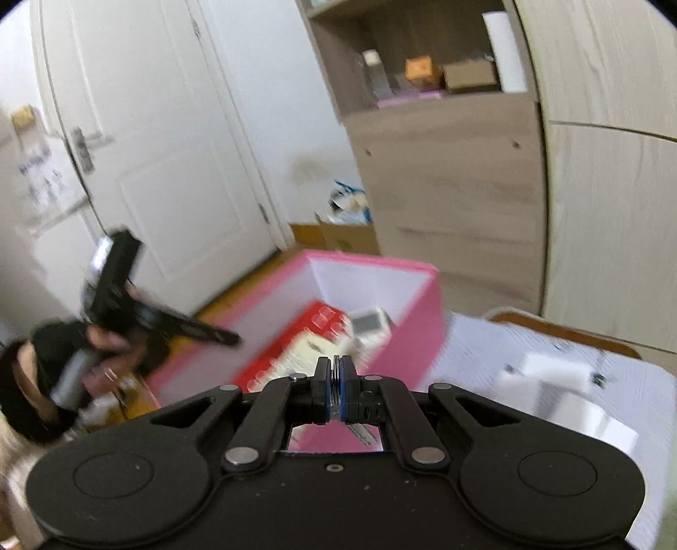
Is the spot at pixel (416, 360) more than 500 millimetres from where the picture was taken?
No
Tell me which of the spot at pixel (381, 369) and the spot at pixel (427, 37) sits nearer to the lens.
The spot at pixel (381, 369)
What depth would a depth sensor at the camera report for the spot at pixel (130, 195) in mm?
1072 millimetres
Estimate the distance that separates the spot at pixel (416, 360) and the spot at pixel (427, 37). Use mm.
858 millimetres
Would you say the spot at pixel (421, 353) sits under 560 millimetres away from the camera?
Yes
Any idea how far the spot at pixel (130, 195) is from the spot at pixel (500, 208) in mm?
1313 millimetres
